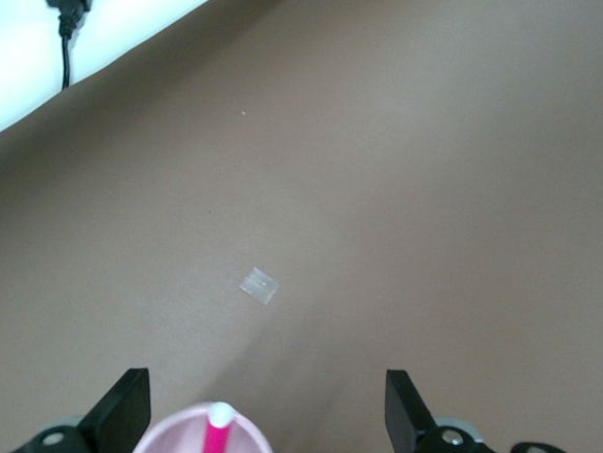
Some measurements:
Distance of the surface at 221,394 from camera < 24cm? No.
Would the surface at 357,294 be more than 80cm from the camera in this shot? No.
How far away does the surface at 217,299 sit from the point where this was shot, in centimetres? 36.0cm.
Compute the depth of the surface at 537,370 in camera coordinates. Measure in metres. 0.398m.
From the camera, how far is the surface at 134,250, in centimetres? 36.0cm.
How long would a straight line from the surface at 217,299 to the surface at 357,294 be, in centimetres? 13.3cm.
